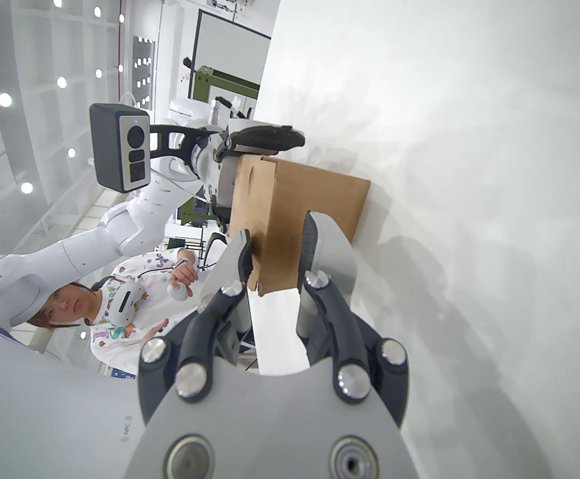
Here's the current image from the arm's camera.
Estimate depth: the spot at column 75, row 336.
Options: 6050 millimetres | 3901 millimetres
3901 millimetres
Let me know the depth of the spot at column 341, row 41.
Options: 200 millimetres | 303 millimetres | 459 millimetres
200 millimetres
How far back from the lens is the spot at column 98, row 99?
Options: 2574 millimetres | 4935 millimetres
4935 millimetres
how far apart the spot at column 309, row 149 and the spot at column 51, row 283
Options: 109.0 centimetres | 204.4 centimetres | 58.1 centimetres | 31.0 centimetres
58.1 centimetres
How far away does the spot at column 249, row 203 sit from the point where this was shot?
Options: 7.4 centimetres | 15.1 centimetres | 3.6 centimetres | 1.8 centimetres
15.1 centimetres
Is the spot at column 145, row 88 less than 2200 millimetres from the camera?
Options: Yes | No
No
